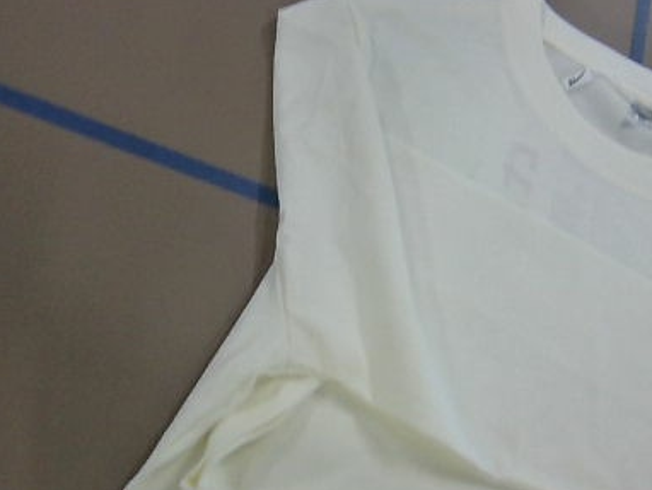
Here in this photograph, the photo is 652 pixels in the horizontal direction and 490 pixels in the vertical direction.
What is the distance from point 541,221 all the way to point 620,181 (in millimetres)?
63

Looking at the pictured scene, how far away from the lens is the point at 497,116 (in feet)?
1.541

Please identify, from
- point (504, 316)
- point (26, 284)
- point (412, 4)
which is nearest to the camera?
point (26, 284)

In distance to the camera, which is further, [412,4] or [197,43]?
[412,4]

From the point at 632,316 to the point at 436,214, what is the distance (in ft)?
0.409

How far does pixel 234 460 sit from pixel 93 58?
21.7 cm

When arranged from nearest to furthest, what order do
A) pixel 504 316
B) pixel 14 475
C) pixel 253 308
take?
pixel 14 475
pixel 253 308
pixel 504 316

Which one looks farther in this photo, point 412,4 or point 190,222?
point 412,4

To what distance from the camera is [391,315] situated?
0.410 metres

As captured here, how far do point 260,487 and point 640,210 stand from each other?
276mm

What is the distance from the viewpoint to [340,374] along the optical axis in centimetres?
39.2

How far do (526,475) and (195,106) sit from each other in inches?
10.00

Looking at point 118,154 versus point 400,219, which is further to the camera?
point 400,219

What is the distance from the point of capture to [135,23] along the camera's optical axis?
42.3cm

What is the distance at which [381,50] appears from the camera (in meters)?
0.462

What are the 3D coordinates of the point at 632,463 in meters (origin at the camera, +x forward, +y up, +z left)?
(0.421, -0.114, -0.159)

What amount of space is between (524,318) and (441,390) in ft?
0.211

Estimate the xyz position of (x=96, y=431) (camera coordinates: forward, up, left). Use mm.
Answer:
(352, -84, 103)

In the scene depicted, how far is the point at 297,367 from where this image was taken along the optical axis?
0.387m

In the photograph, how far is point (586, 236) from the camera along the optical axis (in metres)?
0.460

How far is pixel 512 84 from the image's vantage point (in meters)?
0.481

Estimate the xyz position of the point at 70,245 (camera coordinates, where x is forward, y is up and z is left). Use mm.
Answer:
(375, 0, 122)

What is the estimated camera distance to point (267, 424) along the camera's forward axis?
0.374 metres
